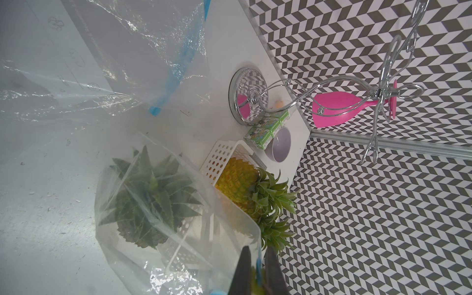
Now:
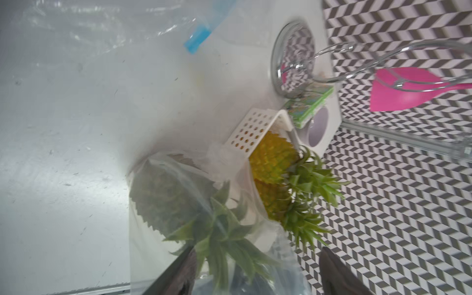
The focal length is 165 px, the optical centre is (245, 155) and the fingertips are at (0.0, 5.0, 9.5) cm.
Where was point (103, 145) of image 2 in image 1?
[90, 196]
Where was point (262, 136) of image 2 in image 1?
[225, 165]
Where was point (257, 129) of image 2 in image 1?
[221, 159]
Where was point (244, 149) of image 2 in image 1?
[212, 178]
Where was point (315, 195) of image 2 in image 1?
[275, 206]
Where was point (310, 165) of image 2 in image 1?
[264, 184]
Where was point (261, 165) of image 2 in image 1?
[228, 188]
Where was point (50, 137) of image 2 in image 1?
[47, 198]
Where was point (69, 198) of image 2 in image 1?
[65, 244]
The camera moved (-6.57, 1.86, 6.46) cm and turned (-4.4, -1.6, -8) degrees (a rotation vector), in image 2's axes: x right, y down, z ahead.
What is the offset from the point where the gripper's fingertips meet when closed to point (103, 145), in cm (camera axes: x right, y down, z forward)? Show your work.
Same point in image 1: (90, 196)
Lens distortion: small, but non-square pixels can throw off triangulation
Depth: about 22.4 cm
Right of the camera: about -19.4 cm
Down from the camera: about -1.2 cm
Offset = (right, down, depth) - fingertips = (-19.4, -1.2, 22.4) - (0.0, 5.0, 9.5) = (-19.4, -6.2, 12.9) cm
Between the fingers? no
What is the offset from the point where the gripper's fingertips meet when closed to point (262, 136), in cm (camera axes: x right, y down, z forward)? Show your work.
Same point in image 1: (225, 165)
Lens distortion: small
Corrected for the turn = (225, 165) rotated by (4.4, 1.6, 8) degrees = (229, 150)
Shift in x = 229 - 262 = -33 px
Pixels from centre = 229 - 245 = -16 px
Depth = (focal length * move right - pixels from centre * move ahead) / shift = (165 * (-6.57) - (-16) * 6.46) / (-33) = (-1084.05 - (-103.36)) / (-33) = -980.69 / (-33) = 29.7 cm
Right of the camera: about 3.1 cm
Down from the camera: about -3.1 cm
Offset = (right, down, depth) - fingertips = (3.1, -3.1, 29.7) - (0.0, 5.0, 9.5) = (3.1, -8.1, 20.2) cm
Between the fingers? no
